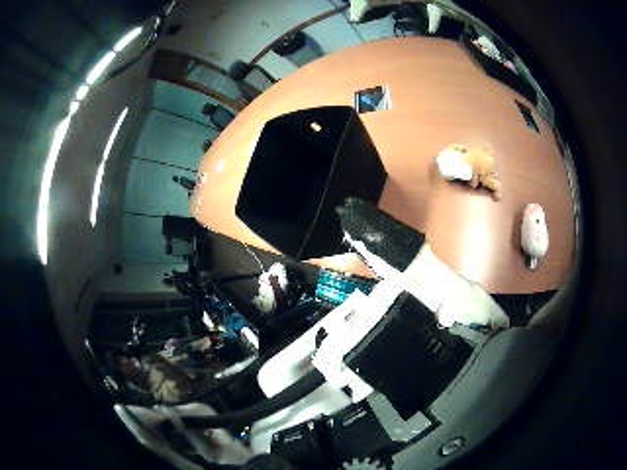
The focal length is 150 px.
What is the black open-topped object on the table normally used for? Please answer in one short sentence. It is normally used for holding or storing items.
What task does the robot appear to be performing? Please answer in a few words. Sorting toys into a container
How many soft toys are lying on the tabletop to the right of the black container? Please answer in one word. Two
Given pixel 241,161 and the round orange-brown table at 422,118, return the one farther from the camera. pixel 241,161
